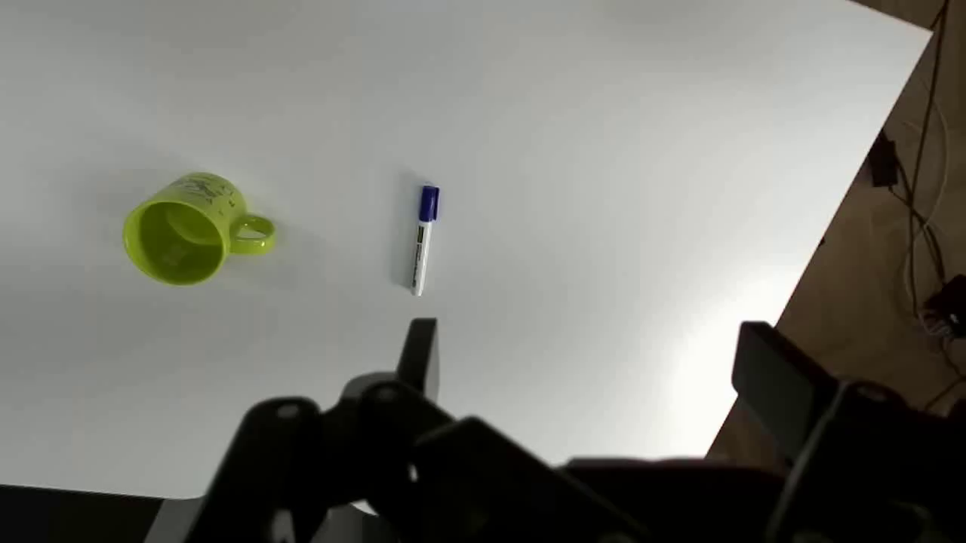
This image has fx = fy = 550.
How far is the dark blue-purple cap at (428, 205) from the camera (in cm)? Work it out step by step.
True size ≈ 4.0 cm
Edges: (427, 222), (431, 186)
Size in the image = √((431 − 427)² + (222 − 186)²) = 36 px
Depth = focal length × true size ÷ size in the image = 550 × 4.0 ÷ 36 = 61.1 cm
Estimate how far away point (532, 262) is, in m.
0.669
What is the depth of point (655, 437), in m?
0.823
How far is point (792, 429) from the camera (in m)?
0.132
